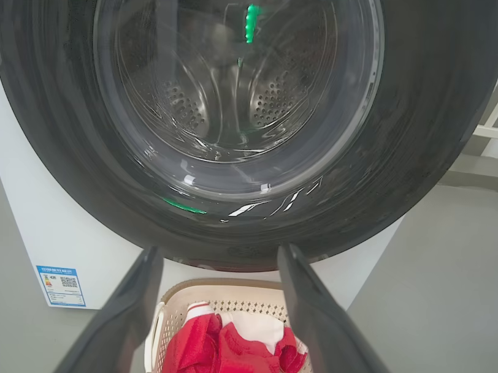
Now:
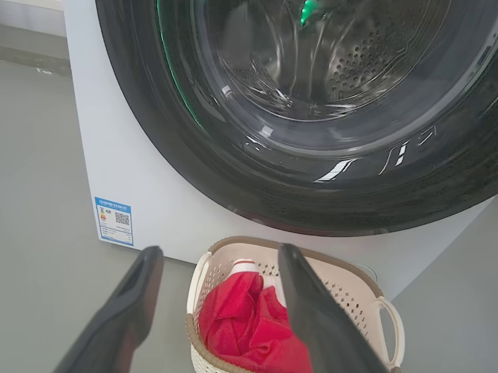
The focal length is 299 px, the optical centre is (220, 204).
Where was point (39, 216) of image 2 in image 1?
out of view
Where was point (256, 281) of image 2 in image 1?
[213, 321]
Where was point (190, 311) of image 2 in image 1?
[148, 369]
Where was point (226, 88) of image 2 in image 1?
[150, 144]
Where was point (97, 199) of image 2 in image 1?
[39, 268]
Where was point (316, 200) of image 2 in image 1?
[257, 237]
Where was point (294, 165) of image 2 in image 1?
[226, 207]
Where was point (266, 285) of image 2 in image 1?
[225, 322]
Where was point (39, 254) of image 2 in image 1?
out of view
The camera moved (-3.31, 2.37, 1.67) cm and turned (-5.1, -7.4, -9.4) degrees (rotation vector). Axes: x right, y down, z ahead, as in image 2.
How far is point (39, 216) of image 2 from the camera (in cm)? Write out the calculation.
In image 1: out of view, so can't triangulate
Depth by eye: about 64.3 cm
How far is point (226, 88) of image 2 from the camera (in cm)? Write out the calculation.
In image 1: (150, 144)
Lens distortion: small
Without the rotation = (150, 144) rotated by (5.1, 7.4, 9.4) degrees = (201, 110)
Parallax in x = 201 - 226 = -25 px
Pixels from centre = 201 - 220 = -19 px
Depth = (focal length * move right - pixels from centre * move ahead) / parallax = (299 * (-3.31) - (-19) * 1.67) / (-25) = (-989.69 - (-31.73)) / (-25) = -957.96 / (-25) = 38.3 cm
